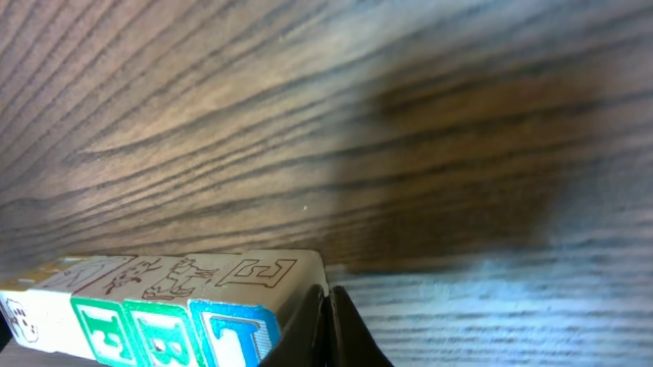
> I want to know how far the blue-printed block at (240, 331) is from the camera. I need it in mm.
89 mm.
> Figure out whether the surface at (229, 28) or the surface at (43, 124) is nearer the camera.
The surface at (229, 28).
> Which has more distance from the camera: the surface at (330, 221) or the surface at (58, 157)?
The surface at (58, 157).
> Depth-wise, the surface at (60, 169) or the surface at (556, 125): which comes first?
The surface at (556, 125).
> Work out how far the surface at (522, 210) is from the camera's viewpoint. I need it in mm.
81 mm.
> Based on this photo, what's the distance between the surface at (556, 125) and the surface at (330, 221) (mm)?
63 mm.
